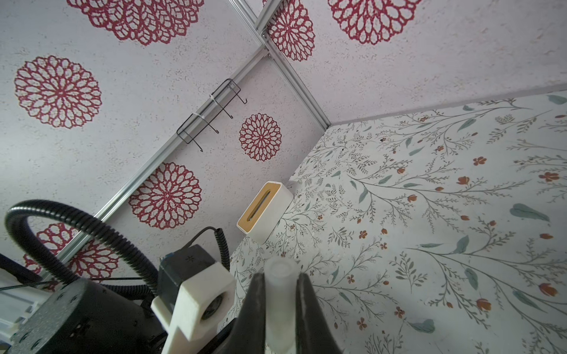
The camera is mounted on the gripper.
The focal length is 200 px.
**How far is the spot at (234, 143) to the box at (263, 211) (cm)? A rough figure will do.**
28

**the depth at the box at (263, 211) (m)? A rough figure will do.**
0.58

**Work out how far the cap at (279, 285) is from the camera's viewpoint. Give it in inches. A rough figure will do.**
3

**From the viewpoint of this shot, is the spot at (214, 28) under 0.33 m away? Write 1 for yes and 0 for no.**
0

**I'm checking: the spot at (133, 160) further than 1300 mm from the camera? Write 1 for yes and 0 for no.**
0

